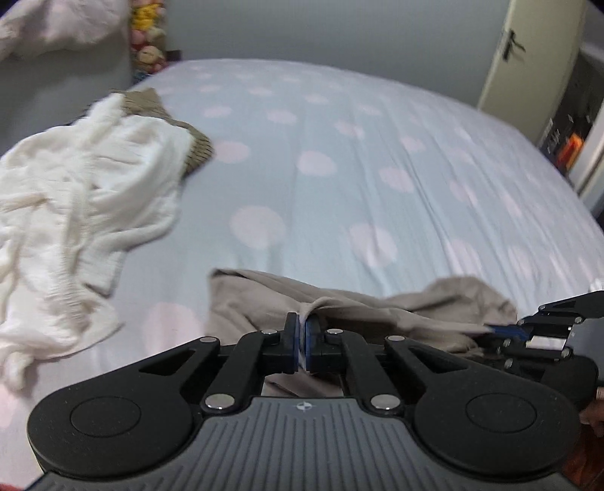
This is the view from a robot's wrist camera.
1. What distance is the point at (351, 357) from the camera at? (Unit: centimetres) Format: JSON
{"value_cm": 8.5}
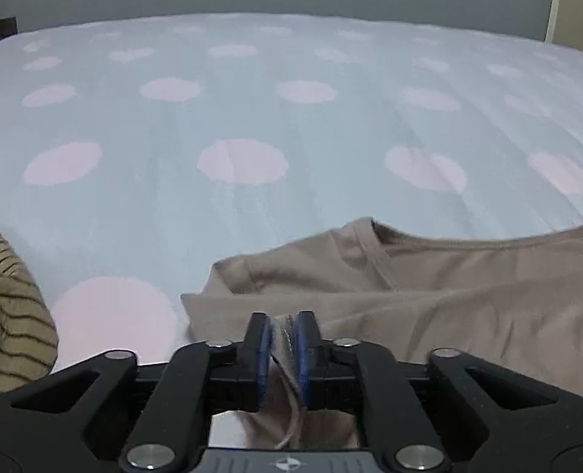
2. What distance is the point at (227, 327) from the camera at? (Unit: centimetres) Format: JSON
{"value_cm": 19.5}
